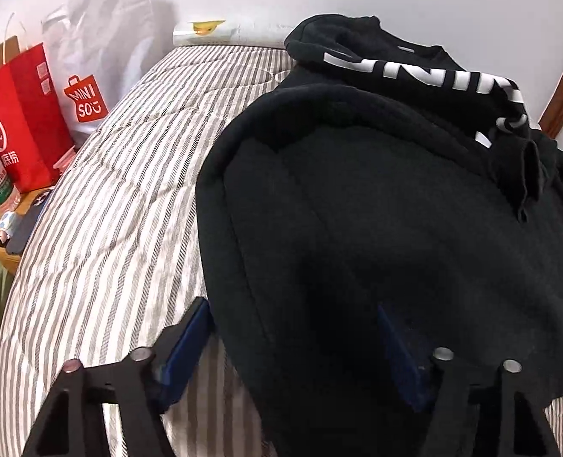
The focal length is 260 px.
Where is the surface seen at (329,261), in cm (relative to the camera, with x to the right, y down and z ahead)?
(2.2, 1.5, 11.8)

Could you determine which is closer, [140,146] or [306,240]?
[306,240]

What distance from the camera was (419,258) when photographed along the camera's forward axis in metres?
0.131

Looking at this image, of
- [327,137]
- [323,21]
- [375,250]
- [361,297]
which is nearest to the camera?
[361,297]

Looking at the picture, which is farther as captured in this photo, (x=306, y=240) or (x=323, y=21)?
(x=323, y=21)

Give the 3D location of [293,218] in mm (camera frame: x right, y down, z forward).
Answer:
(6, -5, 129)

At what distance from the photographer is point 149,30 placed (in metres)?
0.311

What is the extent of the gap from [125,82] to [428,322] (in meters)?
0.509

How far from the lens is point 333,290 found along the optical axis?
0.365ft

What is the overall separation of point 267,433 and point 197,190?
0.410ft

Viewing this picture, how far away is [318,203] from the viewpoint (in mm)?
149

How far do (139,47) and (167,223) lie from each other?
392 mm

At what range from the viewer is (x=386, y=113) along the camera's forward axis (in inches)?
7.19

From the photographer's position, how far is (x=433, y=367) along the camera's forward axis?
6.2cm

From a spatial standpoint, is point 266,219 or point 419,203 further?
point 419,203

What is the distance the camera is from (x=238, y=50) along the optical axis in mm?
349

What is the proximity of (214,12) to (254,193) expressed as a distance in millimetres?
437

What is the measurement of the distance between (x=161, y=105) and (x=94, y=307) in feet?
0.676

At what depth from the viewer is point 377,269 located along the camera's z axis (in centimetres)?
12.6

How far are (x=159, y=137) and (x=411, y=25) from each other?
0.495 meters

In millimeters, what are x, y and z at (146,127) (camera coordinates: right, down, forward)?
(-125, -92, 204)

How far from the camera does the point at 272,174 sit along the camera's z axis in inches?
5.73

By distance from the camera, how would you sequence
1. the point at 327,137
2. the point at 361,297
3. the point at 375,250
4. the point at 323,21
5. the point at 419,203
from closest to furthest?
the point at 361,297
the point at 375,250
the point at 419,203
the point at 327,137
the point at 323,21
